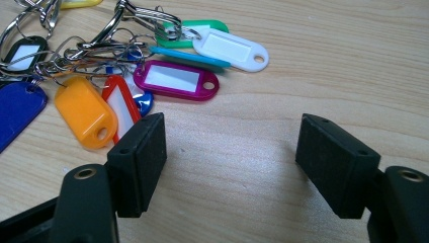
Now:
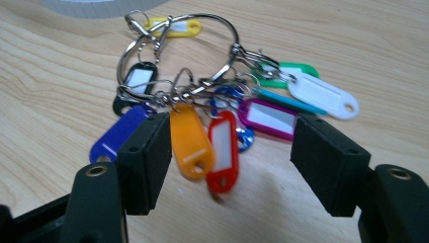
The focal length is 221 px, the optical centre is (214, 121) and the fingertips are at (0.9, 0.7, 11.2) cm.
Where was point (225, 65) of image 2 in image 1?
[108, 24]
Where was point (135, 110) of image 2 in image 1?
[10, 89]
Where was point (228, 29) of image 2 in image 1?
out of view
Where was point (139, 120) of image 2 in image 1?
[15, 99]
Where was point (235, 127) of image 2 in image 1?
[129, 92]
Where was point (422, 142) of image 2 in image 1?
[332, 84]
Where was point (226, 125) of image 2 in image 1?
[118, 91]
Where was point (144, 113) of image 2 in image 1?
[25, 91]
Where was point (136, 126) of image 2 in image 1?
[11, 105]
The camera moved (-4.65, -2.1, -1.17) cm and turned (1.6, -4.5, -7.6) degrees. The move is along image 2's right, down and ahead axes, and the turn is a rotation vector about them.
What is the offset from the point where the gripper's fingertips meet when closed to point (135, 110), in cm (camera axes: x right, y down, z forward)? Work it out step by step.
Same point in image 1: (10, 89)
Lens distortion: small
Corrected for the turn = (10, 89) rotated by (-1.6, 4.5, 7.6) degrees = (46, 73)
Disparity in x = 46 - 135 = -89 px
Pixels from centre = 46 - 214 = -168 px
Depth = (focal length * move right - pixels from centre * move ahead) / disparity = (221 * (-4.65) - (-168) * (-1.17)) / (-89) = (-1027.65 - 196.56) / (-89) = -1224.21 / (-89) = 13.8 cm
Right of the camera = (x - centre x) * depth / focal length = (135 - 214) * 13.8 / 221 = -4.9 cm
Down from the camera = (y - centre y) * depth / focal length = (110 - 121) * 13.8 / 221 = -0.7 cm
Offset = (right, down, depth) - fingertips = (-4.9, -0.7, 13.8) - (0.9, 0.7, 11.2) = (-5.8, -1.4, 2.6) cm
Between the fingers? no
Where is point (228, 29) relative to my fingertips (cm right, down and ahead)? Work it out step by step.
Same point in image 1: out of view, so can't triangulate
Depth by eye: about 18.5 cm
Right of the camera = (x - centre x) * depth / focal length = (228 - 214) * 18.5 / 221 = 1.2 cm
Down from the camera = (y - centre y) * depth / focal length = (29 - 121) * 18.5 / 221 = -7.7 cm
Offset = (right, down, depth) - fingertips = (1.2, -7.7, 18.5) - (0.9, 0.7, 11.2) = (0.3, -8.4, 7.3) cm
Between the fingers? no
